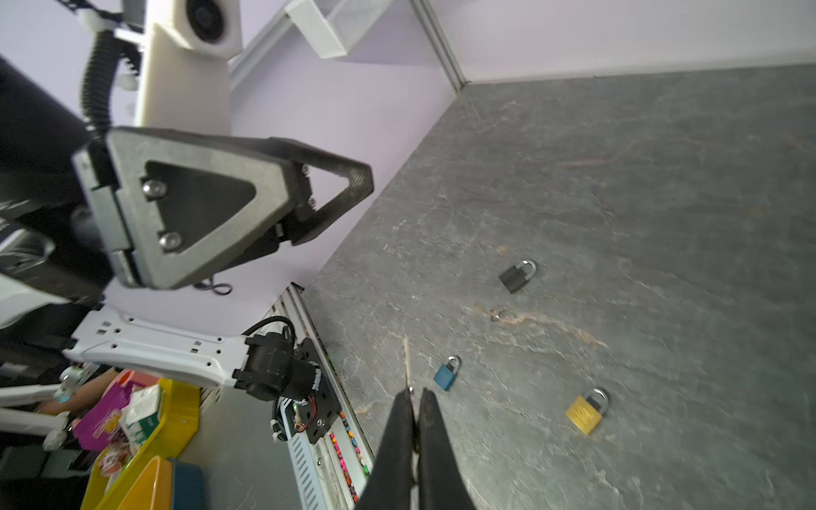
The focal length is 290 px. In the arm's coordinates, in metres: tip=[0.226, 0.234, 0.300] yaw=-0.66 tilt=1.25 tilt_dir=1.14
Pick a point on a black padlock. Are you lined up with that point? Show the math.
Black padlock: at (514, 277)
Spot straight below the gripper: (576, 472)
Offset right in the image ~ -0.005 m
Offset up in the image ~ 0.211 m
Image right, in the arm's axes = (cos(yaw), sin(yaw)) = (cos(-0.66), sin(-0.66)) = (0.790, -0.613)
Image up, in the arm's axes = (-sin(yaw), cos(yaw)) = (0.613, 0.790)
Move = offset right * image right + offset up * image up = -0.005 * (0.790, -0.613) + 0.211 * (0.613, 0.790) = (0.125, 0.170) m
Target = tip + move = (0.226, 0.234) + (0.125, 0.170) = (0.351, 0.404) m
Length of the move = sqrt(0.125**2 + 0.170**2) = 0.211 m
Lined up (within 0.02 m)? 0.211 >= 0.02, so no
